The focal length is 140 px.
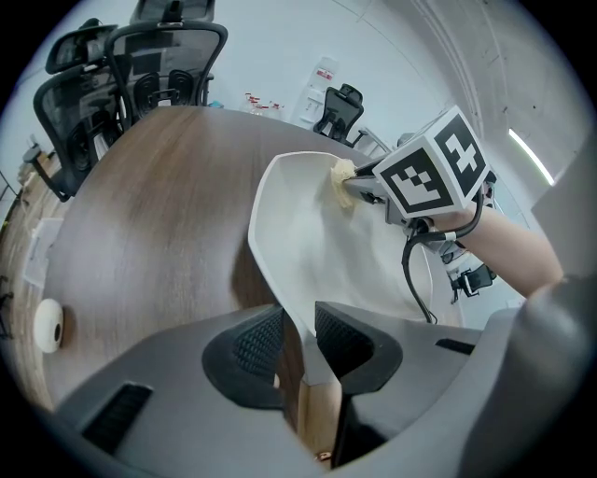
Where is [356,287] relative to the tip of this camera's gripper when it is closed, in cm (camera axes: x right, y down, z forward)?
(8.7, 3.2, 11.1)

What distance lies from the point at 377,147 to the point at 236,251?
3.40m

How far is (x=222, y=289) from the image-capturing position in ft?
0.49

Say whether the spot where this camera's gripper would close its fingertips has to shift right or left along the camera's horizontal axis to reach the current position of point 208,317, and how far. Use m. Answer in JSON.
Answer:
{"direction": "left", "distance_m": 0.110}

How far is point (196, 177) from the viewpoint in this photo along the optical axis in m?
0.20

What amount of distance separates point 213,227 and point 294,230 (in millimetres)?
121

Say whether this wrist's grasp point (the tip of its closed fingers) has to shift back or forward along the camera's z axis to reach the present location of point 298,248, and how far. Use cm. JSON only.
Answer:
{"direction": "forward", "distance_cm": 10.7}

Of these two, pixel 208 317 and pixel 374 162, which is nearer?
pixel 208 317

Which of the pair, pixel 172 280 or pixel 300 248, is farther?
pixel 300 248

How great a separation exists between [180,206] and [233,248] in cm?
10.8

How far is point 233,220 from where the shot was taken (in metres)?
0.20

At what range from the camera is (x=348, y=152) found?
55.8 centimetres

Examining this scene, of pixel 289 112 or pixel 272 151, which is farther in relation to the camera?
pixel 289 112

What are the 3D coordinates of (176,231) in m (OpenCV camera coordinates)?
(-0.167, -0.007, 0.156)

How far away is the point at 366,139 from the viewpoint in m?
2.38

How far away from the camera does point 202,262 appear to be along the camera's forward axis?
0.508ft

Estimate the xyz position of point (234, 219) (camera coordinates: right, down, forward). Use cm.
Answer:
(-9.8, -2.5, 20.0)

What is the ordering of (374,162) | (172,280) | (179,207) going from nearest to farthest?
1. (172,280)
2. (179,207)
3. (374,162)

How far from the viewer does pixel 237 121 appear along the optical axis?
34.5 cm

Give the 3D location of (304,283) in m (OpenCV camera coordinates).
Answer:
(0.006, 0.068, 0.198)

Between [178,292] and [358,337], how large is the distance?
7.19 inches

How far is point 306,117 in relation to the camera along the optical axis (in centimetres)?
175.0

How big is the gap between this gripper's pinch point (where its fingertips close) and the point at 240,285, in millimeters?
97

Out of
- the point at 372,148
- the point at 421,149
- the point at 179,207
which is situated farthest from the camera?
the point at 372,148

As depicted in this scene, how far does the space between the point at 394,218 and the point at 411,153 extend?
9.7 centimetres

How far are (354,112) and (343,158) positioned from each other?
1.40 m

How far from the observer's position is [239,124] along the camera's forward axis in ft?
1.11
